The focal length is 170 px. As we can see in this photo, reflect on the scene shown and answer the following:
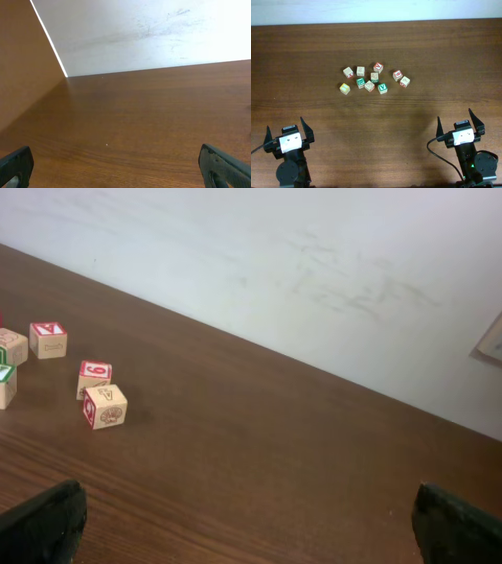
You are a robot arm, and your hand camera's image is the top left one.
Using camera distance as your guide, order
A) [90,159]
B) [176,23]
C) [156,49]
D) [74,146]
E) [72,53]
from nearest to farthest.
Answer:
[90,159] → [74,146] → [176,23] → [156,49] → [72,53]

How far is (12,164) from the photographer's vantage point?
2.88 inches

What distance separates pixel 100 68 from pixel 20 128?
0.372m

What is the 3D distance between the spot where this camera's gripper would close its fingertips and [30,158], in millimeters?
47

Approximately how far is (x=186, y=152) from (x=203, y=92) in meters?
0.196

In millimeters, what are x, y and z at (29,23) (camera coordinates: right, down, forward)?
(-375, -275, 641)

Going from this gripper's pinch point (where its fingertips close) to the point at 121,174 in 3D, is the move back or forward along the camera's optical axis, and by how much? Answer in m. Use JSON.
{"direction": "forward", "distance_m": 0.188}

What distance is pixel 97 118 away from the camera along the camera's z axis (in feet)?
1.433

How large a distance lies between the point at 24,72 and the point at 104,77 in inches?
11.70

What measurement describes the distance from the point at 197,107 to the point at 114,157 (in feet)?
0.704

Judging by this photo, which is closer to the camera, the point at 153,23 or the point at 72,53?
the point at 153,23

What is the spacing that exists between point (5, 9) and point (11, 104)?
1.080 feet

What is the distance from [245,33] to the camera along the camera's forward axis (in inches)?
19.86

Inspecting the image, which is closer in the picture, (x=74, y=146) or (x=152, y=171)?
(x=152, y=171)

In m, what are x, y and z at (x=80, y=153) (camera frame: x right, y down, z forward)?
(-0.093, 0.123, 0.343)

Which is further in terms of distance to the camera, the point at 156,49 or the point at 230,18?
the point at 156,49

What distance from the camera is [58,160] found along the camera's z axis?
0.340 metres

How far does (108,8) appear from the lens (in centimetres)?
57.6

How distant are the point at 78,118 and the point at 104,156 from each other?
171 mm

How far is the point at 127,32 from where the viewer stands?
0.601m

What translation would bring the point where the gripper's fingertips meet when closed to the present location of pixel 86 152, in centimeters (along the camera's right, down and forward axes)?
(-7.3, 8.6, 24.7)

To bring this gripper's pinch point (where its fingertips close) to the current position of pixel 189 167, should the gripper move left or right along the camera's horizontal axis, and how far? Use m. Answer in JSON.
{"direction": "right", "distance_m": 0.104}

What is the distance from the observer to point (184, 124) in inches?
13.87

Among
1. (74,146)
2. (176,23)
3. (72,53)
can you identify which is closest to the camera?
(74,146)

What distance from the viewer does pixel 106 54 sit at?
67.3cm

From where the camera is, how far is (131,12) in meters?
0.562

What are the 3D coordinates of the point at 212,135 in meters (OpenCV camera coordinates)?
(0.156, 0.074, 0.314)
